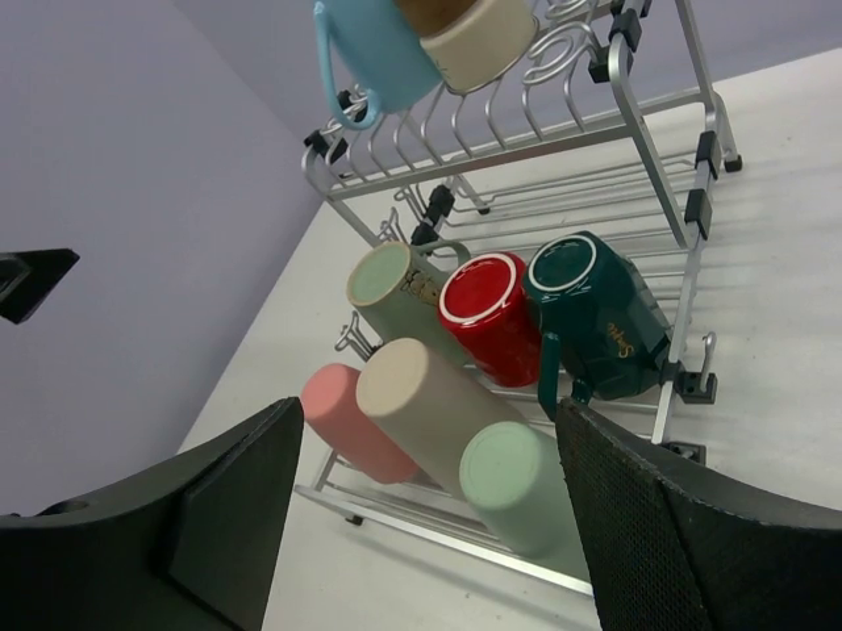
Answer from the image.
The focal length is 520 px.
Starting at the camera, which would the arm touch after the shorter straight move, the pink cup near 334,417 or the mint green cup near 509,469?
The mint green cup
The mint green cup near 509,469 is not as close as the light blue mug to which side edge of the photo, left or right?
Left
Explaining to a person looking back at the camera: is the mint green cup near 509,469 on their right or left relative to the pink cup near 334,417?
Left
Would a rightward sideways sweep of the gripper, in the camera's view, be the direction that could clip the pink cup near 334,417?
No
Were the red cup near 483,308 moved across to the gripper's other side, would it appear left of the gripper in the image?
Yes
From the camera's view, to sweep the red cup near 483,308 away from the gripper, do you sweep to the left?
No
